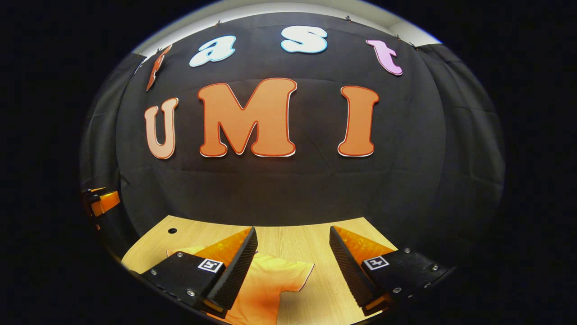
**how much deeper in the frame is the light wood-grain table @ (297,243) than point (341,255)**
approximately 17.0 inches

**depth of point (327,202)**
approximately 23.5 inches

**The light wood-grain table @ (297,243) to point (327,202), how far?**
approximately 9.3 inches

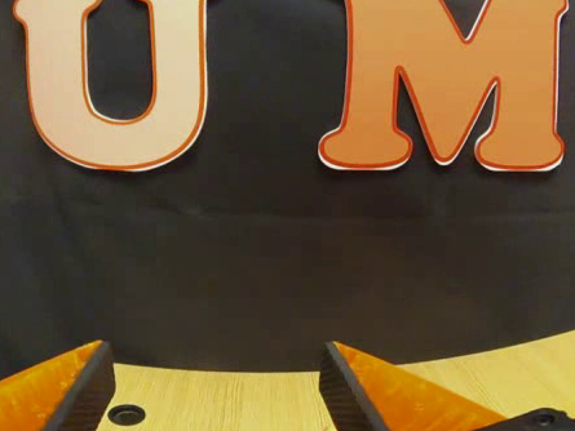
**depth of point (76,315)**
approximately 24.8 inches

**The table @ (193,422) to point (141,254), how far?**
approximately 11.9 inches

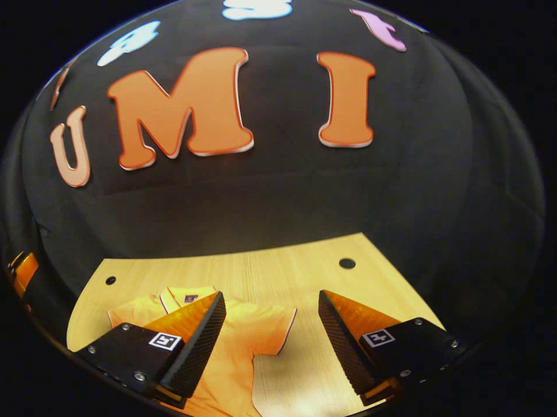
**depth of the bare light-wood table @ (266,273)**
approximately 21.3 inches

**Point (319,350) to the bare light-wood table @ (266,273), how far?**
approximately 12.4 inches

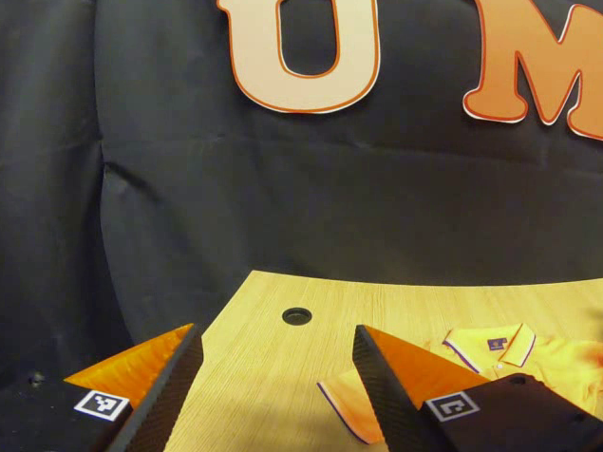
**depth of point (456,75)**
approximately 15.7 inches

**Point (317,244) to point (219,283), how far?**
approximately 10.7 inches

